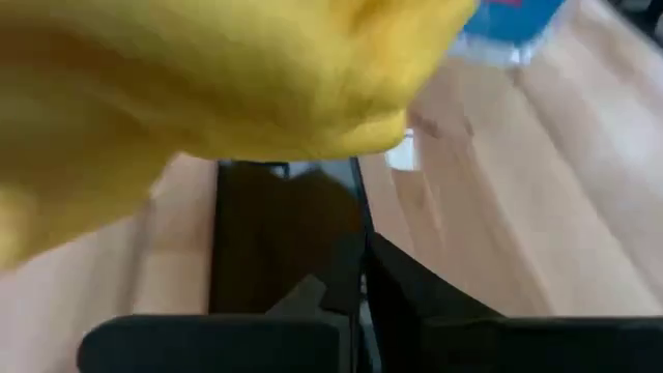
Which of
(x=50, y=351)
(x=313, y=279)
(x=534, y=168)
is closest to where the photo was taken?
(x=313, y=279)

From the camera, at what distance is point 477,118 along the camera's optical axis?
20.8 cm

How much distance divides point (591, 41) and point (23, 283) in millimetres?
394

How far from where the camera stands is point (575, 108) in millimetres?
221

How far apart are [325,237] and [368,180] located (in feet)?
0.134

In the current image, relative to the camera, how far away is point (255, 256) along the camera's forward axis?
144mm

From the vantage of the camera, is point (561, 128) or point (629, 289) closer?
point (629, 289)

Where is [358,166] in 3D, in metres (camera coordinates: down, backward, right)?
(-0.013, -0.178, 0.013)

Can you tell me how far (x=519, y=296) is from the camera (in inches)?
5.68

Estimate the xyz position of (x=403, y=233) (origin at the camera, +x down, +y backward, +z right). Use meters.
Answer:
(0.020, -0.159, 0.033)

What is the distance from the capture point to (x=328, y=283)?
0.069 m

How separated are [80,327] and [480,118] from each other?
0.744ft

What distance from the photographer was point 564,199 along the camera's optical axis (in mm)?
176

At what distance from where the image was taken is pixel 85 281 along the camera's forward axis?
0.448 feet

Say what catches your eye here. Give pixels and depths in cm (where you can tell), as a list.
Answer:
- phone (284, 237): 15.0 cm
- cloth (208, 83)

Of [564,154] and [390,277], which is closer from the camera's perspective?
[390,277]

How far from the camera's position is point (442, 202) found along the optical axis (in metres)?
0.170

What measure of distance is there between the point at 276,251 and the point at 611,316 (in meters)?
0.147
